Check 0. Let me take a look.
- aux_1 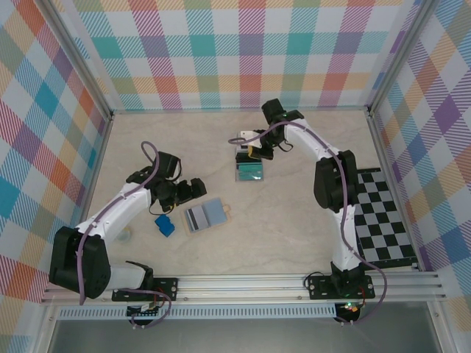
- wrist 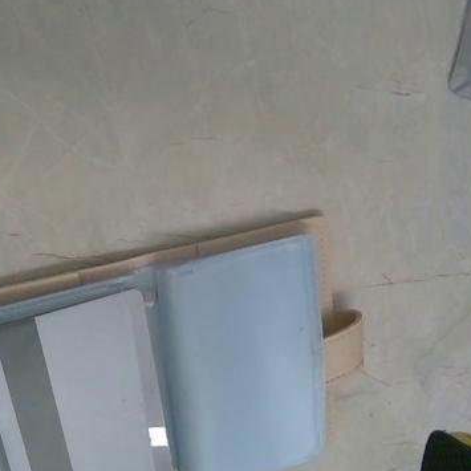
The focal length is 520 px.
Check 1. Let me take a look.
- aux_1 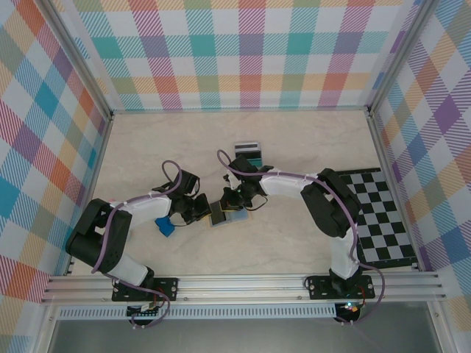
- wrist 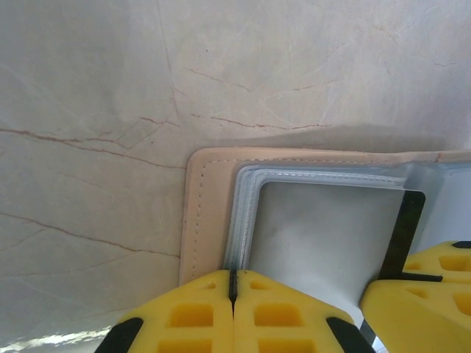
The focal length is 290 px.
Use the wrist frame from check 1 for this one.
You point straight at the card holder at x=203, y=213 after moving 0 inches to the left and 1 inch up.
